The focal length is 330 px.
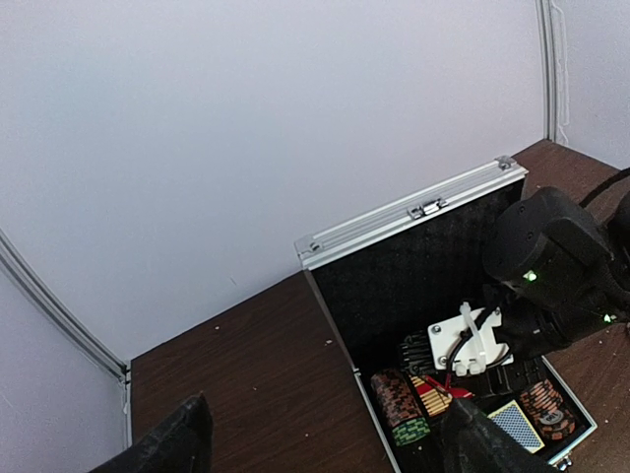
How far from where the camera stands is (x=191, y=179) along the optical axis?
0.468 metres

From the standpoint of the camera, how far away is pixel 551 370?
0.292 meters

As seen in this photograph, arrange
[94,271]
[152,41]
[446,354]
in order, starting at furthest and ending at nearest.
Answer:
[94,271], [152,41], [446,354]

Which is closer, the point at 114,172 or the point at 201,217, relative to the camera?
the point at 114,172

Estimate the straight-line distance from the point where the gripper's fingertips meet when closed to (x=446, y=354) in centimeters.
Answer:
17.6

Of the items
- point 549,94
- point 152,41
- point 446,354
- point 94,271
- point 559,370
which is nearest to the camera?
point 446,354

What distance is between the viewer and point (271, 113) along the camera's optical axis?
0.469 metres

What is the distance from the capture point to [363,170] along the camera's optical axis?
0.583 metres

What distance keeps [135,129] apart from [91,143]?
70mm

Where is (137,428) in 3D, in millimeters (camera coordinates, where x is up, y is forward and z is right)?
(-294, 424, -302)

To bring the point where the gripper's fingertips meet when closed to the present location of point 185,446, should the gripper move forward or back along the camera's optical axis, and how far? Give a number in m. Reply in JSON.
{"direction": "back", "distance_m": 0.020}

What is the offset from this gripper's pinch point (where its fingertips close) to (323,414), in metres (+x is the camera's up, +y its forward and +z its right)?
(-0.157, 0.287, -0.001)

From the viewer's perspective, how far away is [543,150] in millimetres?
682

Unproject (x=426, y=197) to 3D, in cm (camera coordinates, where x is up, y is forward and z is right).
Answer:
(3.8, 24.5, 7.9)

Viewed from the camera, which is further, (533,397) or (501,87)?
(501,87)

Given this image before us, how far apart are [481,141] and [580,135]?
0.336 meters

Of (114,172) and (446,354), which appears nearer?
(446,354)

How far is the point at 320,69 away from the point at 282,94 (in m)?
0.072

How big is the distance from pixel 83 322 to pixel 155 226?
9.77 inches

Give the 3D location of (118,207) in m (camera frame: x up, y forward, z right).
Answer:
(0.059, 0.438, -0.313)

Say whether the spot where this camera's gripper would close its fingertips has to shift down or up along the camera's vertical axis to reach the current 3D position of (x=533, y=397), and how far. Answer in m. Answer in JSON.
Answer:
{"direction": "down", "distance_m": 0.105}

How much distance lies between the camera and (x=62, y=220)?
403 millimetres

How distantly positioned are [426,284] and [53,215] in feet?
1.731

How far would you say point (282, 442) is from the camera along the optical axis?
361 mm

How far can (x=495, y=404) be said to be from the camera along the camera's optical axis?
11.74 inches

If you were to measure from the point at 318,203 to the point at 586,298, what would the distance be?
0.459 meters

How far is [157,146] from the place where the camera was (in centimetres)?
42.2
